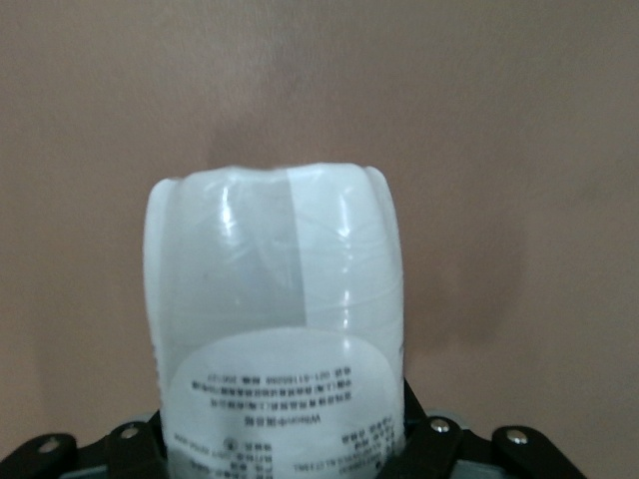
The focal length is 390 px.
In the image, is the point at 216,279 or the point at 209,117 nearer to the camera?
the point at 216,279

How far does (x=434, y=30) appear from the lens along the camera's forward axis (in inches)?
5.93

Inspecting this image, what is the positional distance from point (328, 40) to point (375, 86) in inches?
1.01

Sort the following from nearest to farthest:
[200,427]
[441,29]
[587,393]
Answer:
[200,427], [441,29], [587,393]

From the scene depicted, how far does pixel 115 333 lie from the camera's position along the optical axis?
169 millimetres

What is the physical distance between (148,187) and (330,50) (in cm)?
9.3

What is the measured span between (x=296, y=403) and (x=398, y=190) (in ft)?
0.32

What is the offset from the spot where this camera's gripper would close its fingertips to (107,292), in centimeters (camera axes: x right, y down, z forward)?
(-8.2, -3.7, 0.3)

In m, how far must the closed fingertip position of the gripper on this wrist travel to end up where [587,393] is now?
0.13

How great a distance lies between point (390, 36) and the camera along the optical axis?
15.1cm

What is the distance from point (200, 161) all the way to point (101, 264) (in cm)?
6.2

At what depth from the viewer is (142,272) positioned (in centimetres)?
16.5

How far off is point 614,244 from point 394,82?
0.12 metres

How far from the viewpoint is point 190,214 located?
0.10 m

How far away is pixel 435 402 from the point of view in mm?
174

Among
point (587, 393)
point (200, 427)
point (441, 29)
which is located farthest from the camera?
point (587, 393)

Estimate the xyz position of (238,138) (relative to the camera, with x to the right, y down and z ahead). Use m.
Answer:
(-0.034, -0.042, 0.157)

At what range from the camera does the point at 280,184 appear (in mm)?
98

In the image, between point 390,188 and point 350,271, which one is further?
point 390,188

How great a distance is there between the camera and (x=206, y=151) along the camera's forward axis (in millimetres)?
158

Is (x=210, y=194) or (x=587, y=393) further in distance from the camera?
(x=587, y=393)

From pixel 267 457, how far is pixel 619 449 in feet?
0.59

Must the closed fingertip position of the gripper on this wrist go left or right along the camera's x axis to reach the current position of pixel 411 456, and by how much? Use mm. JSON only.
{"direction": "right", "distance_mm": 32}

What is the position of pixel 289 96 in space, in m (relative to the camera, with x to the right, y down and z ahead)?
(-0.013, -0.058, 0.155)

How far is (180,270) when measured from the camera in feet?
0.32

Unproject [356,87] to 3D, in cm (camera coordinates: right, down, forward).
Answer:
(1.4, -6.2, 15.4)
